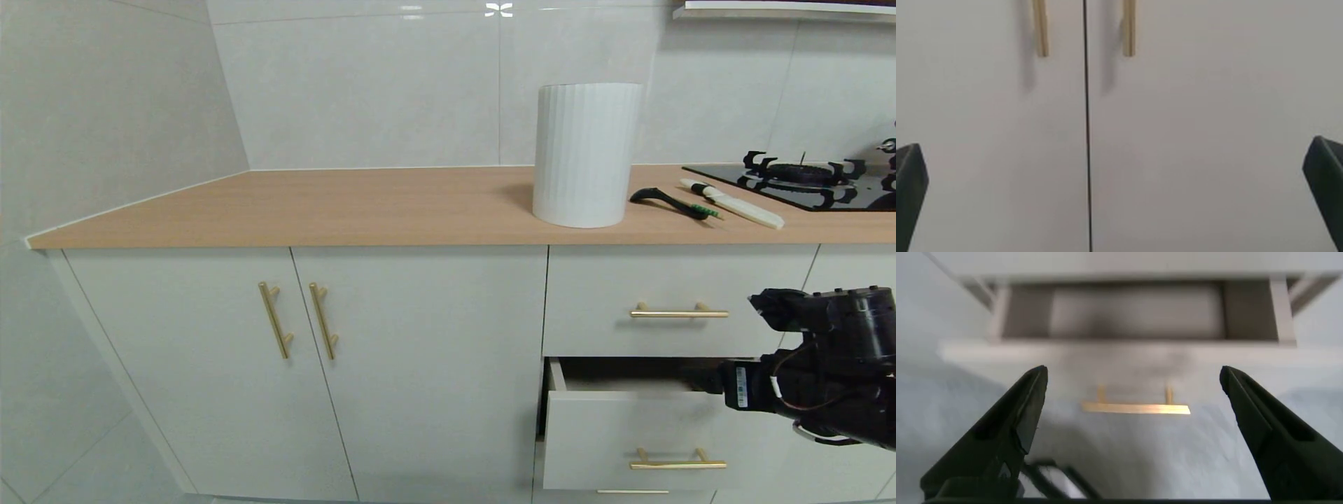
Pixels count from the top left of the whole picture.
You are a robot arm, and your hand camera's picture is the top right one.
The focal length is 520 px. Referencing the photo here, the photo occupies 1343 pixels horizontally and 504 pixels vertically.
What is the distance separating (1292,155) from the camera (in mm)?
584

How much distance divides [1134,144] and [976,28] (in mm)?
203

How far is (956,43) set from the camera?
1.646 feet

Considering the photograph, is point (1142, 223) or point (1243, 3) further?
point (1142, 223)

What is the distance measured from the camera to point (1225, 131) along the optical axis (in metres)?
0.565

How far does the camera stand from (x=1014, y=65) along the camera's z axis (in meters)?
0.516

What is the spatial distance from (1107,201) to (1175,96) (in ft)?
0.493

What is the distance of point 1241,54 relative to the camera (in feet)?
1.720

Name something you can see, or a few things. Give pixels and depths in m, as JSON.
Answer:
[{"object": "cupboard doors", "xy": [1240, 128], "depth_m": 0.565}]

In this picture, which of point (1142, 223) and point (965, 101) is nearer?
point (965, 101)

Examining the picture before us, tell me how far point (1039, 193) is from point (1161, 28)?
231 mm

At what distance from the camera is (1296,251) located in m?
0.654

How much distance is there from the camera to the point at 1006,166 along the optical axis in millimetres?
571

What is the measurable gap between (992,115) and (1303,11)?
0.322 m

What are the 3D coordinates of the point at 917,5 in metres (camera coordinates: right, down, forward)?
(-0.190, -0.113, 0.482)

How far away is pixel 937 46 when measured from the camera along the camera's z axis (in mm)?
501

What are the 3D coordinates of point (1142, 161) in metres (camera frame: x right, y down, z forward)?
(0.025, 0.040, 0.578)

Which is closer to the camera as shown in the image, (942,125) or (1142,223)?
(942,125)
